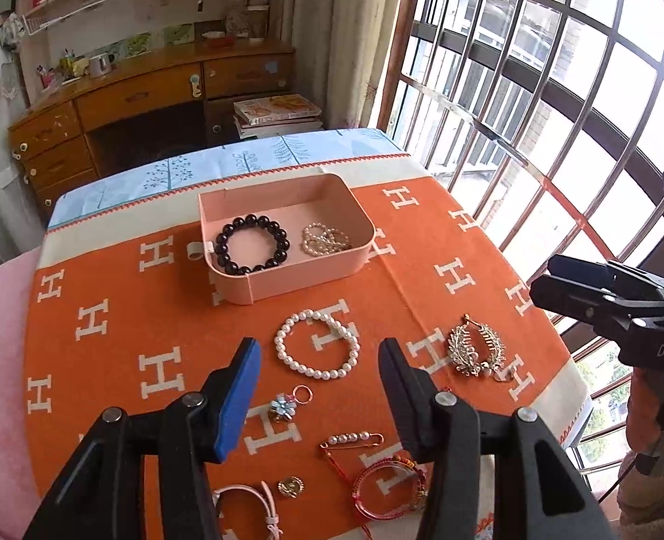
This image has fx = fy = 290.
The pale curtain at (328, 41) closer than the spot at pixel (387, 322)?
No.
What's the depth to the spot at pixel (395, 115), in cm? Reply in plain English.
The camera sees the spot at pixel (395, 115) at a depth of 88.1 cm.
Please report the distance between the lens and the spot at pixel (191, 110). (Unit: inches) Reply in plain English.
The estimated depth of the spot at pixel (191, 110) from the camera is 34.7 in.
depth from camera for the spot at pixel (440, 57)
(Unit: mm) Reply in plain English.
The distance between the lens and the spot at pixel (440, 57) is 639 mm.
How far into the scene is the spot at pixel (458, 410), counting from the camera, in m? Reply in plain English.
From the lens, the spot at pixel (458, 410) is about 0.069 m away.
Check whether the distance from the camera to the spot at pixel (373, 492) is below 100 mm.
No.
